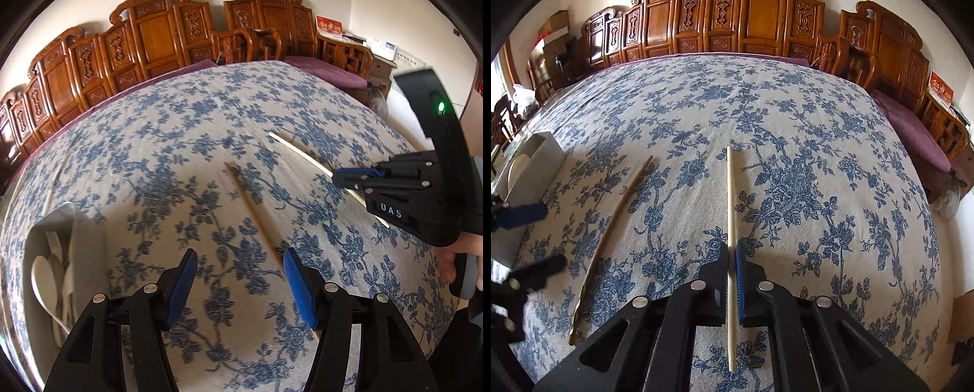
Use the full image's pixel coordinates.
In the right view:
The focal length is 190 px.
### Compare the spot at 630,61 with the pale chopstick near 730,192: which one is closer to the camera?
the pale chopstick near 730,192

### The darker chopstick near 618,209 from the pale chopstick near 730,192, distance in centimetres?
10.5 cm

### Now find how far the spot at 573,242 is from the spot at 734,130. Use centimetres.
21.5 cm

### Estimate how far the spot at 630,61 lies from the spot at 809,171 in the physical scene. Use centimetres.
158.2 cm

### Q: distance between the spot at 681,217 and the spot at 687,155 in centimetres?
7.2 cm

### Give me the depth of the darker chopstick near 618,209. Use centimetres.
15.0 cm

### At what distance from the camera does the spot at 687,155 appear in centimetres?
18.4 cm

